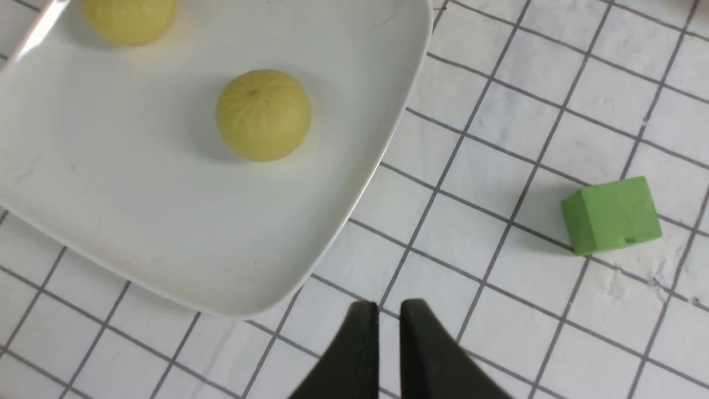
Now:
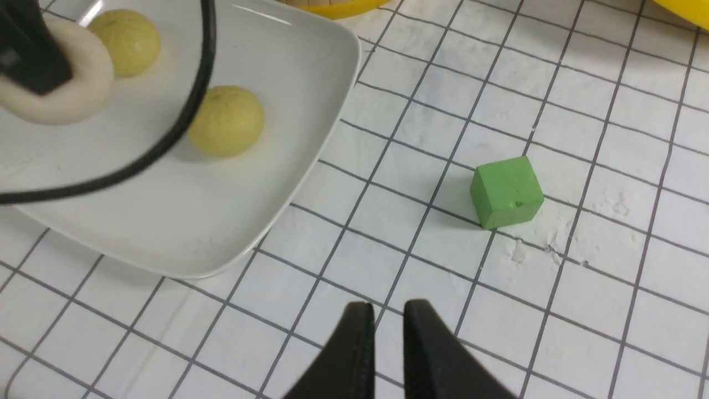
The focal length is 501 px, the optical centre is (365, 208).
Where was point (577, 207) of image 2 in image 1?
[691, 229]
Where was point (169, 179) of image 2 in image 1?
[202, 184]
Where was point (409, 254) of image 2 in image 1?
[484, 283]
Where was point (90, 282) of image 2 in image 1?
[123, 307]
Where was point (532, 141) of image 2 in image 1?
[641, 139]
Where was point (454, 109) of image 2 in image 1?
[546, 93]
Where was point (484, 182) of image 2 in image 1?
[589, 209]
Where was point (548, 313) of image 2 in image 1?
[646, 360]
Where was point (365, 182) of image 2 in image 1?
[432, 190]
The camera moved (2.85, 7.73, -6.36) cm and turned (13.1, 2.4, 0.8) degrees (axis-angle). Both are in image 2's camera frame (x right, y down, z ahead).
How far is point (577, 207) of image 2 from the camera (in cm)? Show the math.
Match in image 1: (691, 229)
Lens distortion: small
Corrected for the turn = (691, 229) rotated by (-13.1, -2.4, -0.8) degrees = (674, 340)
Parallax in y = 340 − 207 = 133 px
Pixels from centre = 340 − 208 = 132 px
Depth = (focal length × move down − pixels from centre × move ahead) / parallax = (501 × 7.73 − 132 × (-6.36)) / 133 = (3872.73 − (-839.52)) / 133 = 4712.25 / 133 = 35.4 cm
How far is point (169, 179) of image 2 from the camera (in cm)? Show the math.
Match in image 1: (202, 184)
Lens distortion: small
Corrected for the turn = (202, 184) rotated by (-13.1, -2.4, -0.8) degrees = (176, 303)
Parallax in y = 303 − 179 = 124 px
Pixels from centre = 303 − 208 = 95 px
Depth = (focal length × move down − pixels from centre × move ahead) / parallax = (501 × 7.73 − 95 × (-6.36)) / 124 = (3872.73 − (-604.2)) / 124 = 4476.93 / 124 = 36.1 cm
